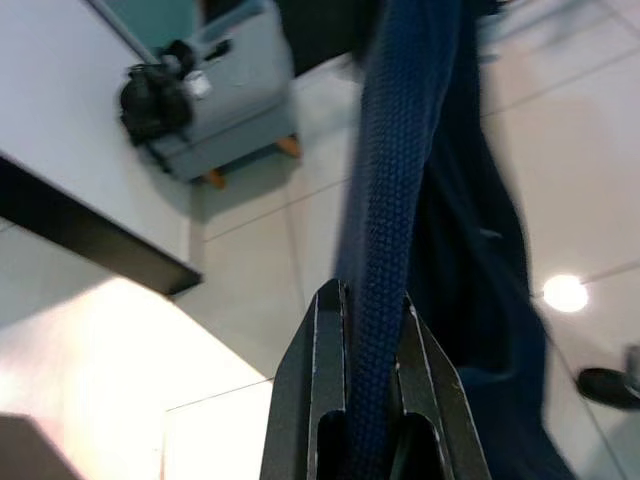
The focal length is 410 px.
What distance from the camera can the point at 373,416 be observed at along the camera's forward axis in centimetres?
6.8

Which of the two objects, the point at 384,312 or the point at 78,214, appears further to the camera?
the point at 78,214

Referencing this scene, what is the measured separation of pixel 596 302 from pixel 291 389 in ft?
3.249

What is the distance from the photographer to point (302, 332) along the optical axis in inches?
3.21

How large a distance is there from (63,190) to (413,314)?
1049 mm

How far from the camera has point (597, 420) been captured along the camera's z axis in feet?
2.508

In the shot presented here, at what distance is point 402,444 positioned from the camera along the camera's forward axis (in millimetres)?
66

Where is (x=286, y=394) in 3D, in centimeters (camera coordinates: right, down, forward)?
(-0.6, 2.6, 6.8)

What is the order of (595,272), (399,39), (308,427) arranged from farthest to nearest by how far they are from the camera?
(595,272) → (399,39) → (308,427)

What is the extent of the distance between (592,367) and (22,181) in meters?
1.250

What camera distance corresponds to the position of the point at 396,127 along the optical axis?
0.080 m

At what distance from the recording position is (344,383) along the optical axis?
0.067 metres

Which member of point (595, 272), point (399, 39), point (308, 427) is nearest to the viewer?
point (308, 427)

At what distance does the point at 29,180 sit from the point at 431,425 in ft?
3.440

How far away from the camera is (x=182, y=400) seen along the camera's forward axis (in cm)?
106.9

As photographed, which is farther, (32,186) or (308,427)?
(32,186)

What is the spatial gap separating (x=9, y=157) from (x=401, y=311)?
1.037 m

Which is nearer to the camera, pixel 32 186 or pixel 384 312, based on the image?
pixel 384 312

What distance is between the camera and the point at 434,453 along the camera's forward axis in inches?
2.40

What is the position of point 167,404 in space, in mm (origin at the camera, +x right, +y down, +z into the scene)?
(-415, 452, 1081)

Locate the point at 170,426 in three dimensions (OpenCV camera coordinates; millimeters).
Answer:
(-393, 494, 1045)

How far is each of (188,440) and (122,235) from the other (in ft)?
1.792

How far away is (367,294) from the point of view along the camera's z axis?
74mm
